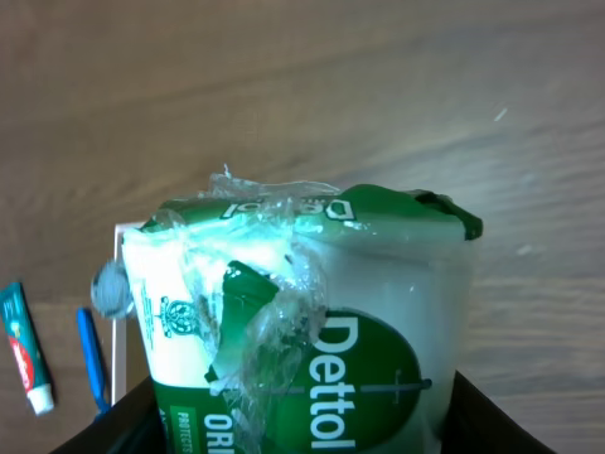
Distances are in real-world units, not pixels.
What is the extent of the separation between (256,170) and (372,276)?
1.105ft

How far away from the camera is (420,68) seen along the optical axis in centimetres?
35.4

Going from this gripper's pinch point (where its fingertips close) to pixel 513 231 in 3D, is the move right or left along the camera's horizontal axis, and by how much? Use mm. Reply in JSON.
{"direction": "right", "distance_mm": 165}

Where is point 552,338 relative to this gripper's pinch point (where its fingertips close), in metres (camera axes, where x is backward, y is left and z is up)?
(-0.208, -0.187, -0.049)

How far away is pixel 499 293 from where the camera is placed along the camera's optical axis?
31.7 centimetres

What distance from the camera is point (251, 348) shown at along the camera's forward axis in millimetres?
64

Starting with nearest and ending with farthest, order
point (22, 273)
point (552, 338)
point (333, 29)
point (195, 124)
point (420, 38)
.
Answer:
point (552, 338) < point (420, 38) < point (333, 29) < point (195, 124) < point (22, 273)

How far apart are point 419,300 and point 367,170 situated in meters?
0.30

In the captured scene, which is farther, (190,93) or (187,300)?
(190,93)

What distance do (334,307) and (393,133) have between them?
315mm

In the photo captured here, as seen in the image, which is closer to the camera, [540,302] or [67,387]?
[540,302]

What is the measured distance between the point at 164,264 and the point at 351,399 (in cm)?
3.7

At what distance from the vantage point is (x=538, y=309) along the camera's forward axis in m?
0.31

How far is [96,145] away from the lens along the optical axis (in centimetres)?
44.9

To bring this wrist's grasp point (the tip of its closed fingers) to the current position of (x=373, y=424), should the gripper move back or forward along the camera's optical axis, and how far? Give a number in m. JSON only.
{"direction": "back", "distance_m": 0.028}

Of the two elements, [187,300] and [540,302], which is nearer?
[187,300]

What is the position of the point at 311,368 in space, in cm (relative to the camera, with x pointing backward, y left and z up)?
(-6.4, -0.1, -2.2)

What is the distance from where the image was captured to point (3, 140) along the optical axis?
0.49m

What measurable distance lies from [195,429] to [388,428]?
0.105ft

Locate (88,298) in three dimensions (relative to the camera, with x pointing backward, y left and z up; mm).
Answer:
(-428, 224, -75)

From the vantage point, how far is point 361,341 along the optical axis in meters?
0.06

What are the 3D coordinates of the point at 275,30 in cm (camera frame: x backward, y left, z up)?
(-40.0, 2.7, 19.3)

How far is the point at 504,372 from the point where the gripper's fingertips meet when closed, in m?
0.28

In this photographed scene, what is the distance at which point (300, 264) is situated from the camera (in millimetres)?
62

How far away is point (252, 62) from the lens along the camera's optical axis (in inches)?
15.89

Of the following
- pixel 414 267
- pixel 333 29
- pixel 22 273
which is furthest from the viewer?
pixel 22 273

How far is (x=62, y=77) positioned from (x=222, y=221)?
522 millimetres
